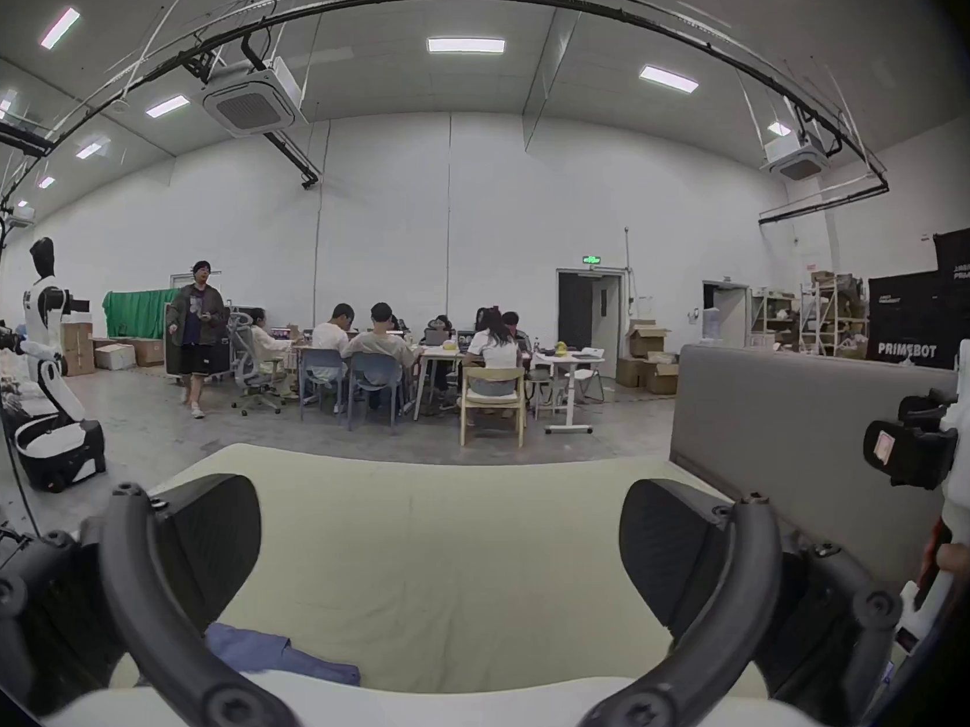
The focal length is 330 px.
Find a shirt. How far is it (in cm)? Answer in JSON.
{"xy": [495, 353], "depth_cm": 284.7}
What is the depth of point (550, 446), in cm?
273.3
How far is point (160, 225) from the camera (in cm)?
619.2
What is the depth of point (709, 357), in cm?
99.2
